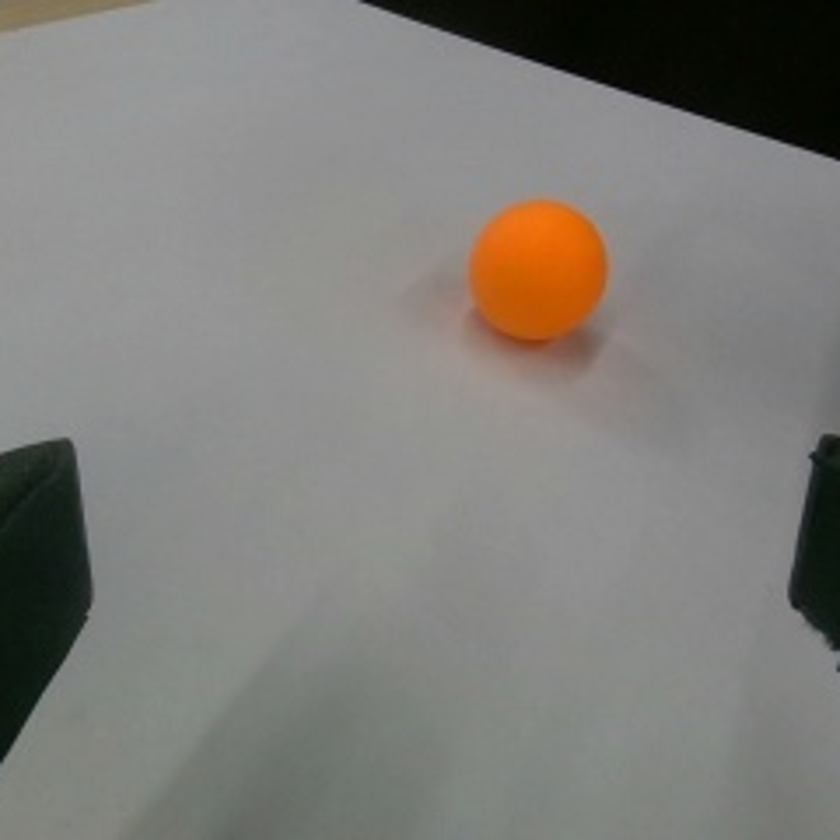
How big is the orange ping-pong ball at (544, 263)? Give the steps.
True size ≈ 3.9 cm
Edge pixels: (488, 320), (587, 221)
Apparent size = √((587 − 488)² + (320 − 221)²) = 140 px
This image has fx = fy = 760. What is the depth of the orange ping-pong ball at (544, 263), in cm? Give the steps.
Depth = focal length × true size ÷ apparent size = 760 × 3.9 ÷ 140 = 21.2 cm
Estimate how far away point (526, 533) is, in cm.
17.8
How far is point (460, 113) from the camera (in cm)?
36.2
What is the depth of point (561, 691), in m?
0.150
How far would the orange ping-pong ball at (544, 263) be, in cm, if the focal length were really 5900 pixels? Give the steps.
Depth = focal length × true size ÷ apparent size = 5900 × 3.9 ÷ 140 = 164.4 cm
